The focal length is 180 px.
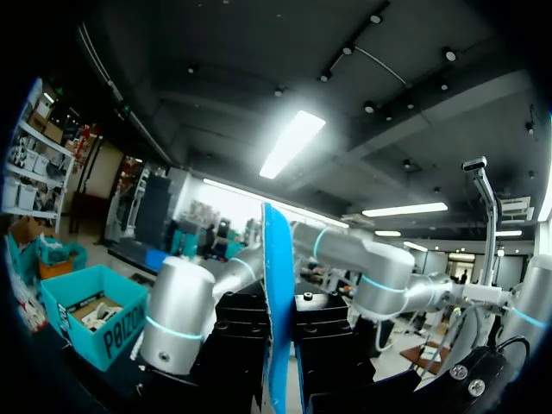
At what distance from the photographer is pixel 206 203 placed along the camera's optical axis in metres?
5.907

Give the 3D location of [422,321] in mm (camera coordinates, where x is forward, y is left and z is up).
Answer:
(2513, -2931, -2285)

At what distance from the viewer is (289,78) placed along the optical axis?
1.984 meters

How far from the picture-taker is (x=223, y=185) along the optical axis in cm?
588.6

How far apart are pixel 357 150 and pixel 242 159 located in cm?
371.6

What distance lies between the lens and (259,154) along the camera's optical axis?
4.757 meters

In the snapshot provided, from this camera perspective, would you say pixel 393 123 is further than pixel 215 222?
No

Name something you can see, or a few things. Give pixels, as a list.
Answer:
- teal box (95, 319)
- insole (277, 319)

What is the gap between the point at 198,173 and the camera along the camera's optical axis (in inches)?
222.01

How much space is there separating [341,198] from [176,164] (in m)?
5.890

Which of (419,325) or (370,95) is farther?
(419,325)

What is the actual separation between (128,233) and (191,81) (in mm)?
3358

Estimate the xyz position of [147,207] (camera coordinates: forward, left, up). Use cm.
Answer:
(146.9, 139.2, 6.5)

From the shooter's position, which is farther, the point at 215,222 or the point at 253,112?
the point at 215,222

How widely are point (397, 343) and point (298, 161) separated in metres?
4.436

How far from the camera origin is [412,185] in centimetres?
352.3

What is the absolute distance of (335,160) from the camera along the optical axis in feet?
11.025

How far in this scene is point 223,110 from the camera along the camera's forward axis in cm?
255.5
